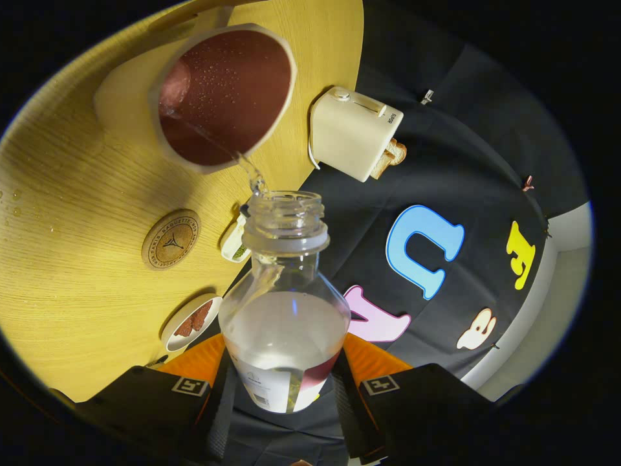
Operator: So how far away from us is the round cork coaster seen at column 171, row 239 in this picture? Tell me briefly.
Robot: Somewhere near 21.8 cm.
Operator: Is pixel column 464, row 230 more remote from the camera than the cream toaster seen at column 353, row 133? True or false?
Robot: True.
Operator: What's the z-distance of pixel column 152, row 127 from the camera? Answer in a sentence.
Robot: It's 11.8 cm away.
